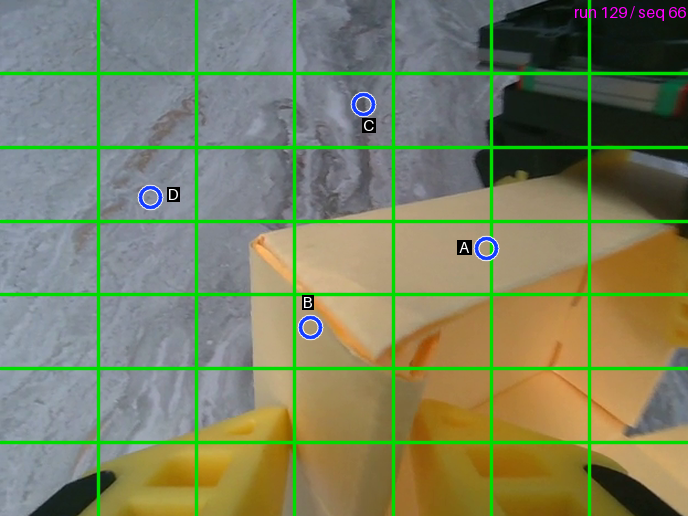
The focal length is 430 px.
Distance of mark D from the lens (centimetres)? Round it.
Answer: Approx. 22 cm
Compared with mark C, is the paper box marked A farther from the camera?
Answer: No
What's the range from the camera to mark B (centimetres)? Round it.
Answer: Approx. 7 cm
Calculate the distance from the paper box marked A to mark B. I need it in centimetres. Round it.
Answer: Approx. 4 cm
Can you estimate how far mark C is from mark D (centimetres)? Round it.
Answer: Approx. 17 cm
